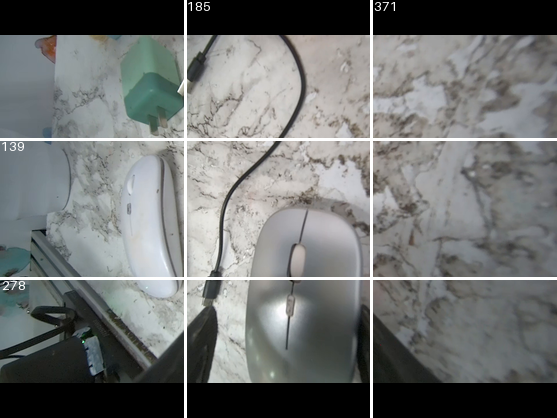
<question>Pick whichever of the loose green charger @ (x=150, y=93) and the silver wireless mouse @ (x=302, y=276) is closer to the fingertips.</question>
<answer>the silver wireless mouse</answer>
